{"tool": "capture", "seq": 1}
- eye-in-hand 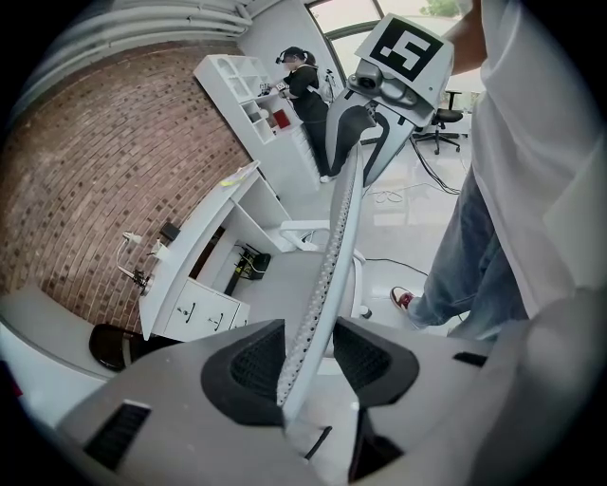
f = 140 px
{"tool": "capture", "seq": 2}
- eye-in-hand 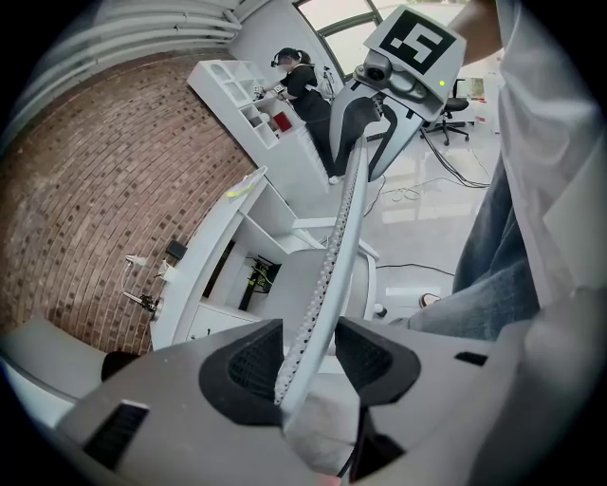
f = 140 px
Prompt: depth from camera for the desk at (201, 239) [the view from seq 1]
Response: 24.7 inches

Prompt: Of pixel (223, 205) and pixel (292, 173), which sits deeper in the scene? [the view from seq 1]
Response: pixel (292, 173)

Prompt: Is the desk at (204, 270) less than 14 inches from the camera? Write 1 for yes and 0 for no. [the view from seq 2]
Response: 0

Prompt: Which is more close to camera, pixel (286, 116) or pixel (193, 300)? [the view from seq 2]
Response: pixel (193, 300)

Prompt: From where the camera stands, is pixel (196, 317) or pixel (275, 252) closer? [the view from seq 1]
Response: pixel (196, 317)

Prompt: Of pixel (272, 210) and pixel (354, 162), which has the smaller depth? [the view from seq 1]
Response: pixel (354, 162)

